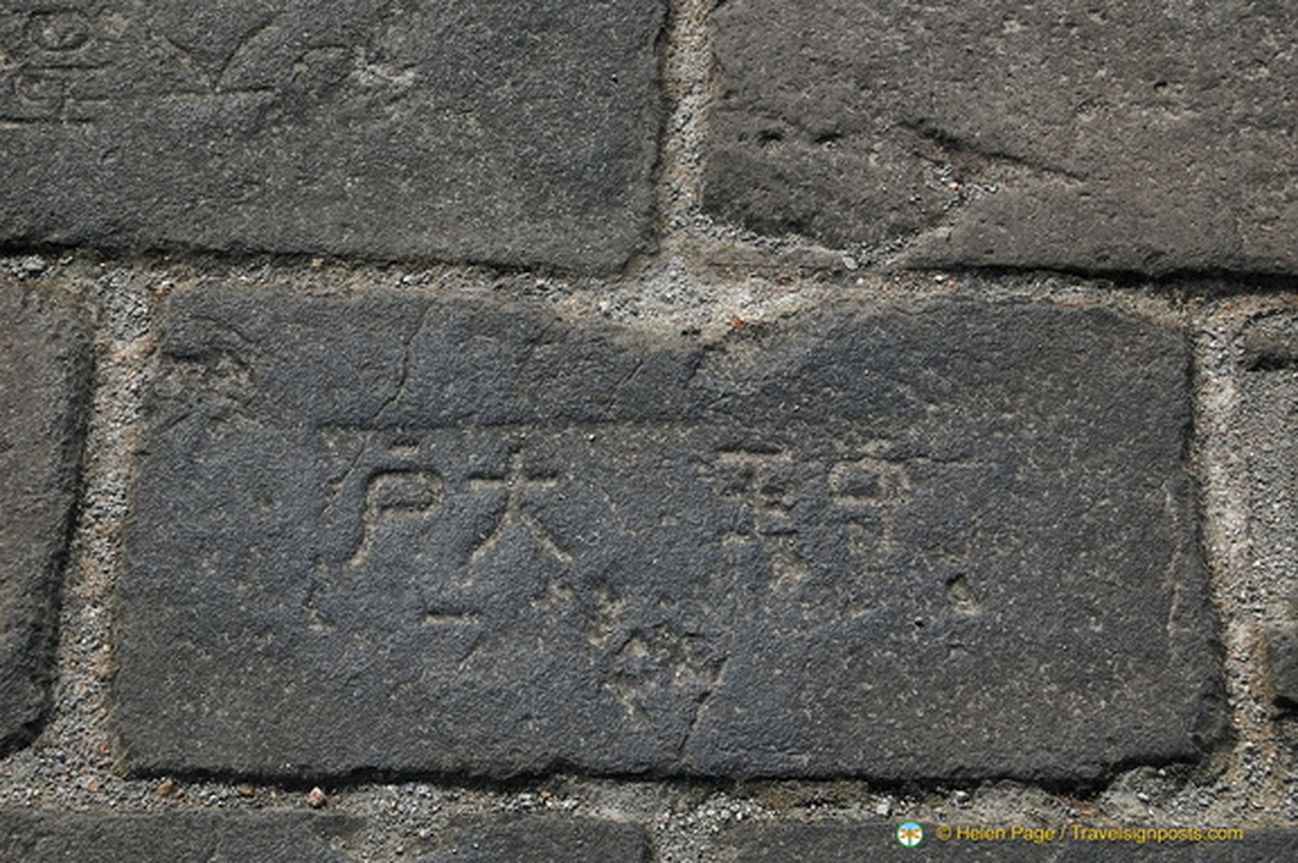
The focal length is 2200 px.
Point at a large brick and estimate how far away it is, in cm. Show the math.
Pixel: (665, 541)
Edge pixels: (134, 541), (1197, 550)
Apparent span = √((1197 - 134)² + (550 - 541)²) = 1063 px
Physical span ≈ 38.5 cm
Distance from the camera = focal length · physical span / apparent span = 2200 · 38.5 / 1063 = 79.7 cm
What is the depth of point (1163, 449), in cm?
80.4
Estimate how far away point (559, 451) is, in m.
0.802
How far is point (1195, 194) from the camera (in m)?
0.828
